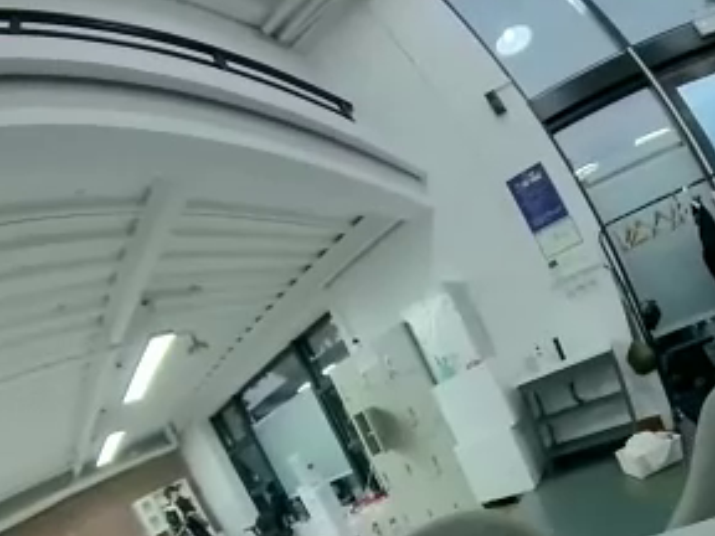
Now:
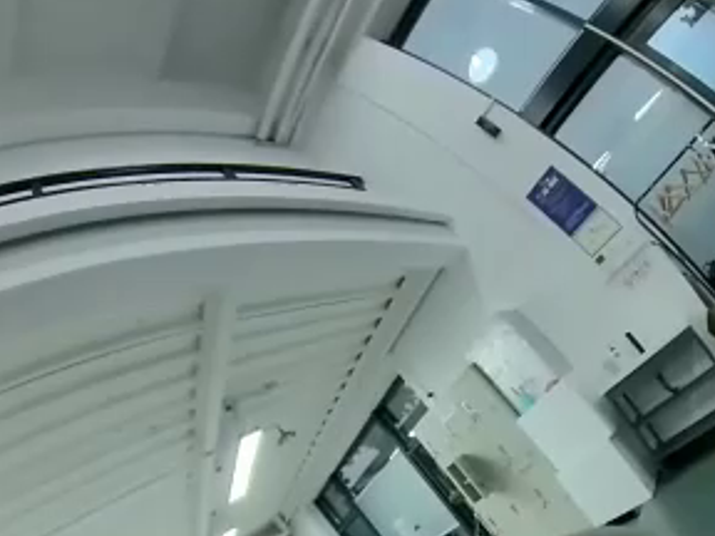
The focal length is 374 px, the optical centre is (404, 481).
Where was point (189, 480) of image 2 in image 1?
[86, 371]
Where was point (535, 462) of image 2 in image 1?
[438, 431]
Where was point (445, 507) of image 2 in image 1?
[342, 452]
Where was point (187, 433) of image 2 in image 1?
[96, 320]
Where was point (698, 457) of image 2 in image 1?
[584, 464]
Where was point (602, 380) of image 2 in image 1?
[519, 373]
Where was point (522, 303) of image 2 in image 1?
[468, 280]
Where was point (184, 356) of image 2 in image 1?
[115, 238]
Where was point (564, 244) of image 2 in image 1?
[525, 238]
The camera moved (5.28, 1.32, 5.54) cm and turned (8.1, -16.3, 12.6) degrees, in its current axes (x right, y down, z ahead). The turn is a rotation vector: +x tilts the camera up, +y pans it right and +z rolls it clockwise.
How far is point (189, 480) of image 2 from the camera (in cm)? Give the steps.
In image 1: (86, 371)
Lens distortion: too large to triangulate
Estimated depth ≈ 339.3 cm
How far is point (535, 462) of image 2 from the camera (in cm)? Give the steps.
In image 1: (438, 431)
Lens distortion: small
Corrected for the turn = (438, 431) rotated by (-8.1, 16.3, -12.6) degrees = (543, 464)
Shift in x = 543 - 535 = 8 px, too small to triangulate
Estimated depth ≈ 275.0 cm
